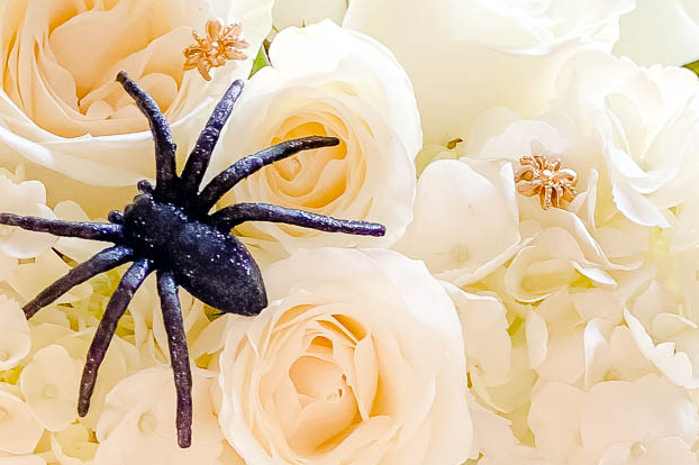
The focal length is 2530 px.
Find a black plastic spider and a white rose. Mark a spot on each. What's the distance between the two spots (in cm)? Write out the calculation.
Black plastic spider: pixel (181, 242), depth ≈ 42.4 cm
White rose: pixel (76, 11), depth ≈ 44.4 cm
Gap in the image plane ≈ 4.7 cm
Depth gap = 44.4 − 42.4 = 2.0 cm
Distance = √(gap in the image plane² + depth gap²) = √(4.7² + 2.0²) = 5.1 cm
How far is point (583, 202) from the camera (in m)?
0.445
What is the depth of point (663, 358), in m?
0.441
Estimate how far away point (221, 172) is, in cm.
43.1
